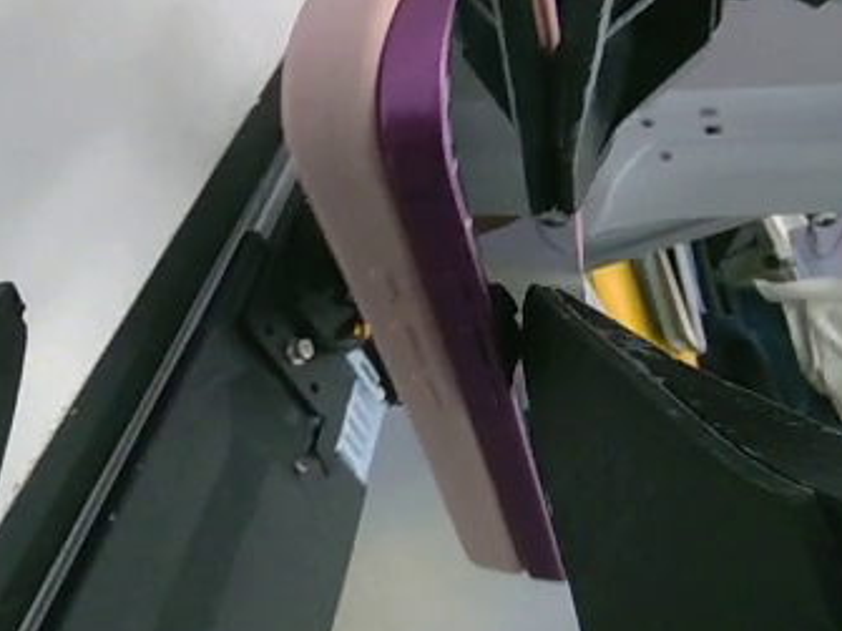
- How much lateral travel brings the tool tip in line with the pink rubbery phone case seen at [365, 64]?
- 1.2 centimetres to the right.
